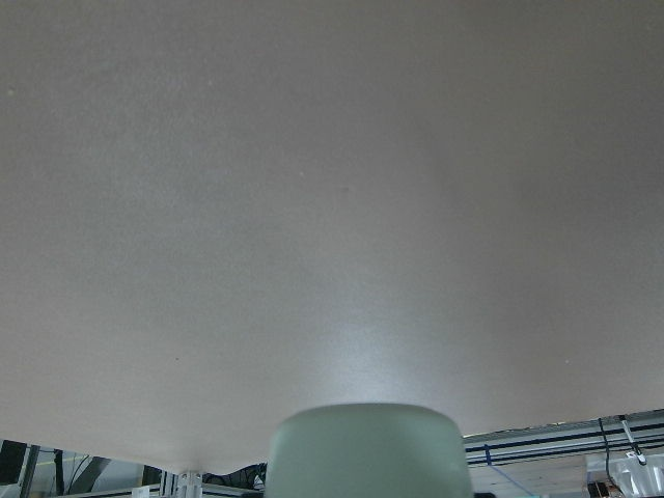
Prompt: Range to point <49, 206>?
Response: 22.9 cm

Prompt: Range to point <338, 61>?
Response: 17.0 cm

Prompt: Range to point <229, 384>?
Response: 47.8 cm

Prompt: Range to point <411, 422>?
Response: 12.5 cm

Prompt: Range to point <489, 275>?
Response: 31.0 cm

